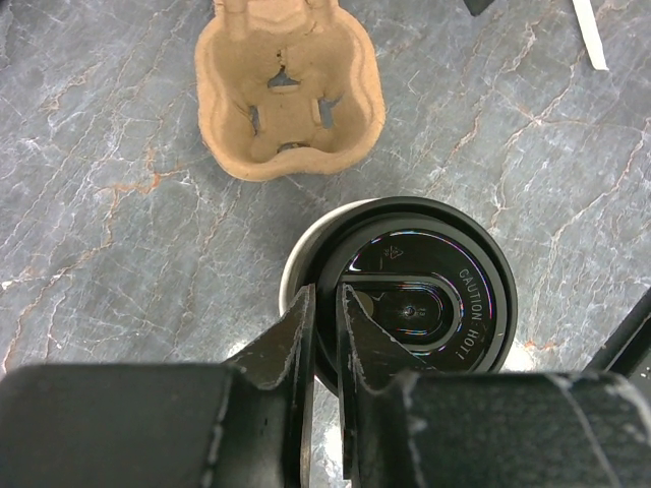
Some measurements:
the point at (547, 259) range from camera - 27 centimetres
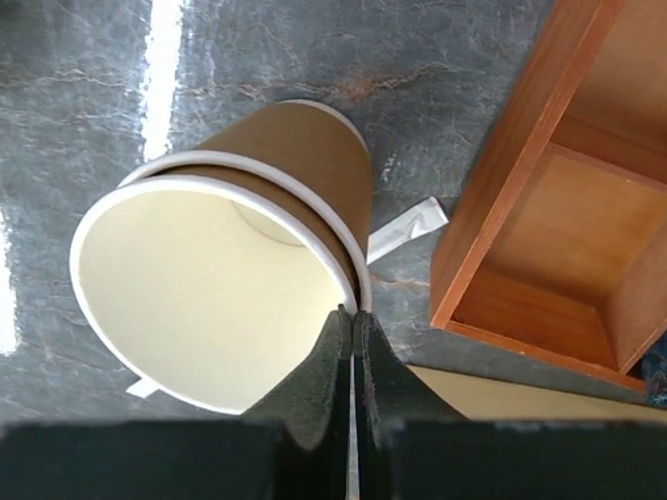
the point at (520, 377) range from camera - 30 centimetres
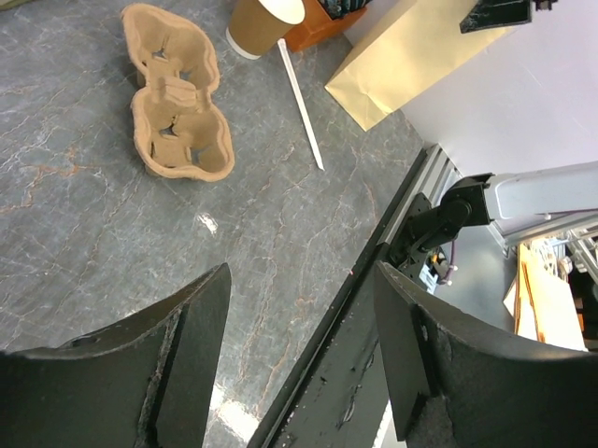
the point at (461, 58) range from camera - 53 centimetres
